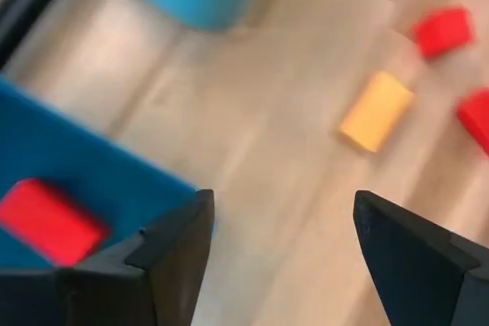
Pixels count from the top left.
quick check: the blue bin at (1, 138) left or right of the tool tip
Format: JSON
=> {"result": "left"}
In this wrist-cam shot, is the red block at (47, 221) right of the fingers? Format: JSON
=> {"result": false}
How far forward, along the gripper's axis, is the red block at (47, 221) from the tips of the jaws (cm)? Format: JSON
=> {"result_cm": 7}
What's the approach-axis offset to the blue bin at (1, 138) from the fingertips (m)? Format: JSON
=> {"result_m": 0.12}
